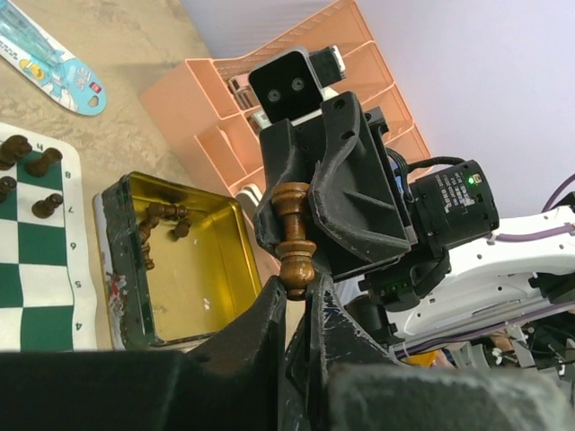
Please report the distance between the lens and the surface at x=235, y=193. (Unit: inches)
From the viewpoint of this photo, the surface at x=235, y=193 is 22.0 inches away.

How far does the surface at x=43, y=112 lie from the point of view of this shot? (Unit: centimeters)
The surface at x=43, y=112 appears at a camera distance of 40.1 centimeters.

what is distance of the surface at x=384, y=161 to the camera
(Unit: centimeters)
The camera is separated from the surface at x=384, y=161 by 22.3 centimeters.

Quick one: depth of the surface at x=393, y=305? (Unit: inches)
The distance between the lens and the surface at x=393, y=305 is 13.5 inches.

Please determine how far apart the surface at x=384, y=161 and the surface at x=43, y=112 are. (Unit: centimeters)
The vector from the surface at x=384, y=161 to the surface at x=43, y=112 has a length of 35.1 centimeters.

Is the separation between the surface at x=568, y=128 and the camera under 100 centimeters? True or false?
True

